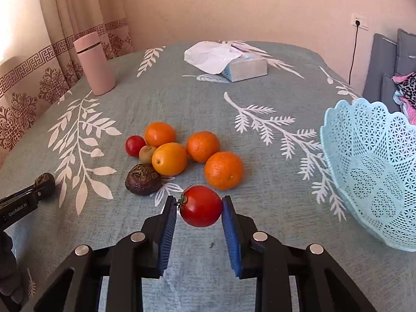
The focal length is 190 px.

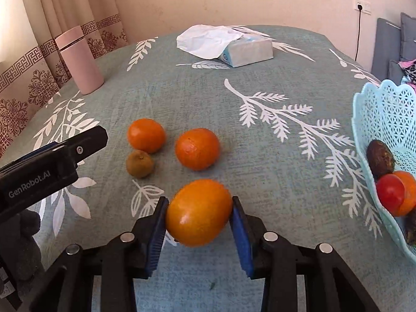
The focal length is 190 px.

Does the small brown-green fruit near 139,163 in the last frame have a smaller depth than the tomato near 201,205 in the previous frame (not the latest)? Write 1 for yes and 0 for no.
0

